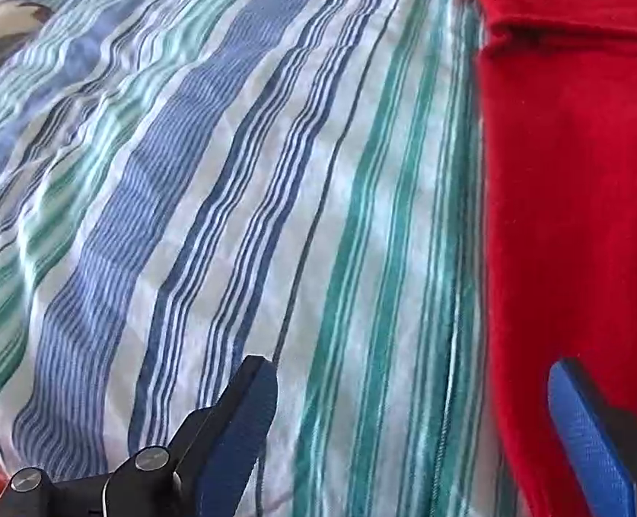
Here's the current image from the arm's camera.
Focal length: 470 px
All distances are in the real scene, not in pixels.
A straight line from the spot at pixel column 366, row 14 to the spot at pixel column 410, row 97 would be 10.7 cm long.
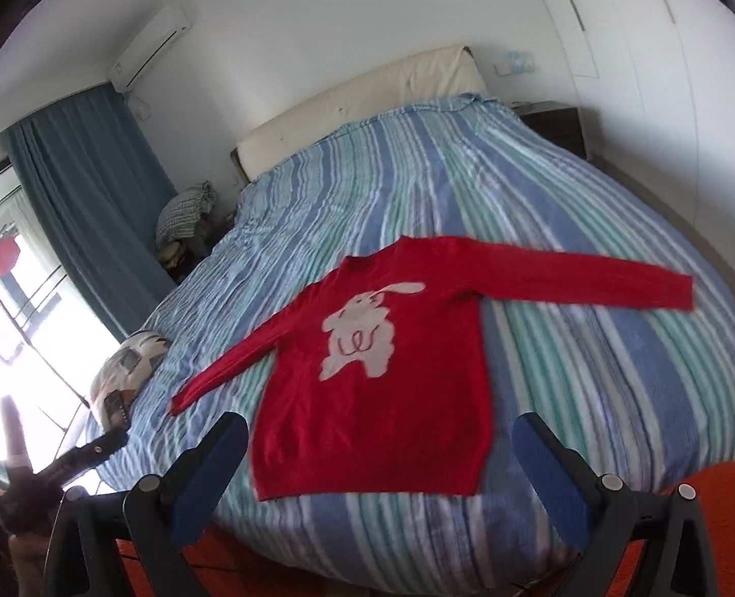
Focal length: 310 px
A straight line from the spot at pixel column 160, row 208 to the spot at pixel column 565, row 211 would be 272.5 cm long.
